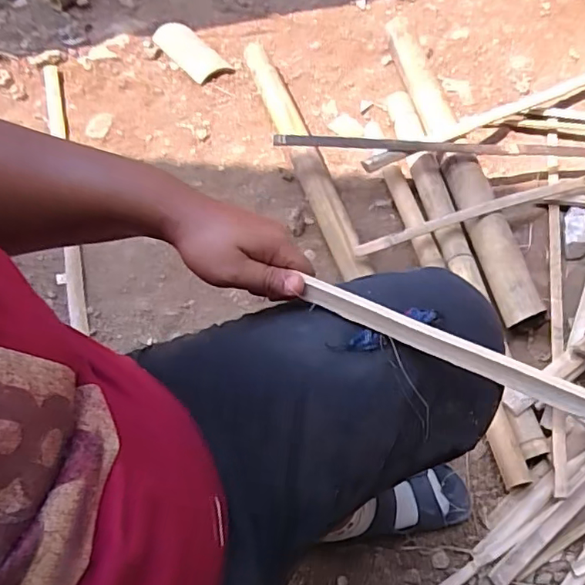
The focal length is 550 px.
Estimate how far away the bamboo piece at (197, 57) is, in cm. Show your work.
Edge pixels: (159, 26), (217, 77)
True size ≈ 16.9 cm
Size in pixels = √((217 - 159)² + (77 - 26)²) = 77 px
Depth = focal length × true size / size in pixels = 550 × 16.9 / 77 = 120.7 cm
